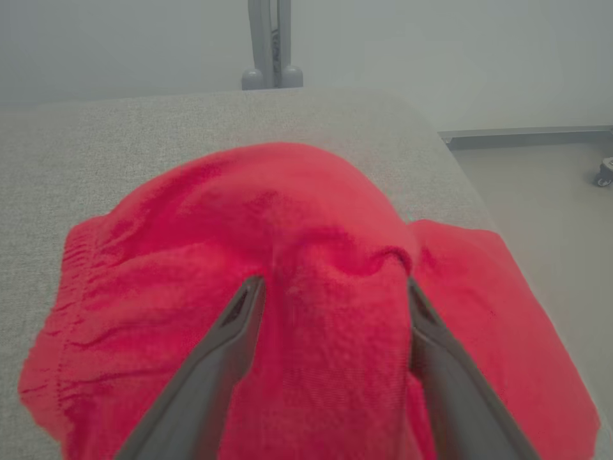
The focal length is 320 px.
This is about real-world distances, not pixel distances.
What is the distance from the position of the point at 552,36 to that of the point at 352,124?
634 millimetres

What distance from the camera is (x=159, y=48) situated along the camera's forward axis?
1.617ft

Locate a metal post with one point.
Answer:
[264,45]

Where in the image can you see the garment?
(298, 210)

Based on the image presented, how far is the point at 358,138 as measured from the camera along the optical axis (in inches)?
11.13

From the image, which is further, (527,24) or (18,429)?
(527,24)

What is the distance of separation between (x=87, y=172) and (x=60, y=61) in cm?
38.6

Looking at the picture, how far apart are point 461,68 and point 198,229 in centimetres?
70.5

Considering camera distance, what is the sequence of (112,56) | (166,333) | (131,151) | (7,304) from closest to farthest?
1. (166,333)
2. (7,304)
3. (131,151)
4. (112,56)

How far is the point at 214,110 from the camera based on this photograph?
0.294 meters

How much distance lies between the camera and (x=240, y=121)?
28.5 centimetres

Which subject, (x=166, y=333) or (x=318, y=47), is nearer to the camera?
(x=166, y=333)

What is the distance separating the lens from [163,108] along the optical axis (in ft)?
0.953

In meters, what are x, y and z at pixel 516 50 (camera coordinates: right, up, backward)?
(0.439, 0.376, -0.618)

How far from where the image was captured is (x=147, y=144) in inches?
10.18

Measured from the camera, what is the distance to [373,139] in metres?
0.283

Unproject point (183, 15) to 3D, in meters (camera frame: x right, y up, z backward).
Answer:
(-0.183, 0.318, -0.465)

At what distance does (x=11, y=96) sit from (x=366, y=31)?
59.1 centimetres

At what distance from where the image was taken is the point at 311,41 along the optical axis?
1.758 feet
